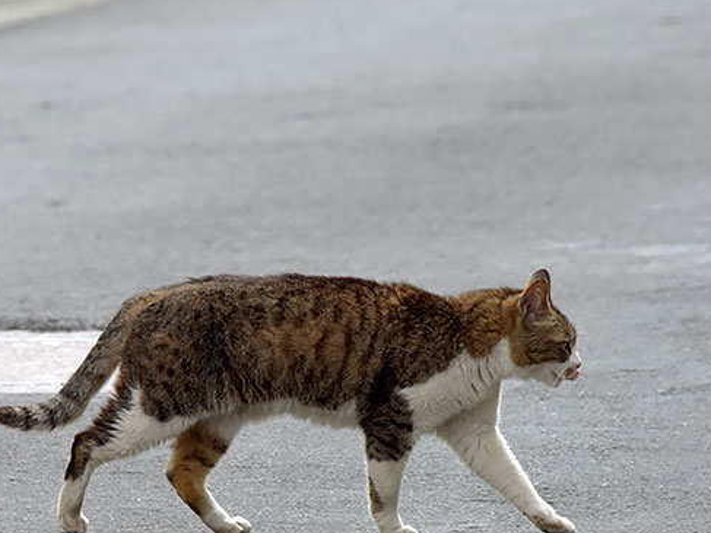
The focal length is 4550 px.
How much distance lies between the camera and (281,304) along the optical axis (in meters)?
14.9

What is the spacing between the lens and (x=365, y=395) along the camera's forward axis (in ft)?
48.6

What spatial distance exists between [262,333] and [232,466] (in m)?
2.27

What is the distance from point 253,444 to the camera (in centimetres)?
1757

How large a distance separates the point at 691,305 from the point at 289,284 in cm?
643

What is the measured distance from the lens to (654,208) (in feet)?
81.5

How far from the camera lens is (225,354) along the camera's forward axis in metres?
14.6

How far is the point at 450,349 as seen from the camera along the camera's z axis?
48.9ft

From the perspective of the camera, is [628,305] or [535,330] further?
[628,305]

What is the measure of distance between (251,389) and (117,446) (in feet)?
1.55

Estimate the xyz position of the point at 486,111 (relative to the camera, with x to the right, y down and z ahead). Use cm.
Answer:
(84, -99, 2912)

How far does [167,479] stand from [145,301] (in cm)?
116

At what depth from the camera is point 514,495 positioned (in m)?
14.9

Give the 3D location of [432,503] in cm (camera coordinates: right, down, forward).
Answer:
(27, 83, 1605)

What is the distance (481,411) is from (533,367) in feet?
0.75

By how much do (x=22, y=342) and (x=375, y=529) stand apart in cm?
514

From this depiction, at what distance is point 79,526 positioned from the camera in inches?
594

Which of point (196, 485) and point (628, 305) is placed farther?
point (628, 305)

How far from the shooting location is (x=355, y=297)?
15.1 meters

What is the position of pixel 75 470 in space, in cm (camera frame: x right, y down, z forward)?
(-92, 67, 1487)
